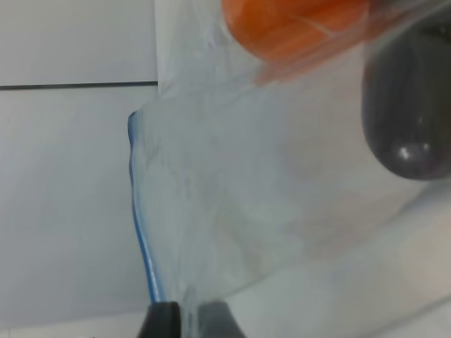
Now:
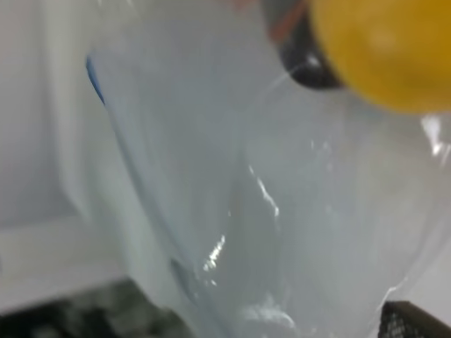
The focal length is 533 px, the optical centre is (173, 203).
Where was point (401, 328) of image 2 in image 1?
on the gripper
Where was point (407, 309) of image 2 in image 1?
on the gripper
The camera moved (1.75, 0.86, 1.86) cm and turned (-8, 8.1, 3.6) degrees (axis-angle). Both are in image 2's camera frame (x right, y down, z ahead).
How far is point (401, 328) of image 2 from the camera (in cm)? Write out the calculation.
Same point in image 1: it moves with the camera, so can't triangulate
Estimated depth ≈ 11.1 cm
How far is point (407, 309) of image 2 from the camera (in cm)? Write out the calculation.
Same point in image 1: it moves with the camera, so can't triangulate
Estimated depth ≈ 11.6 cm
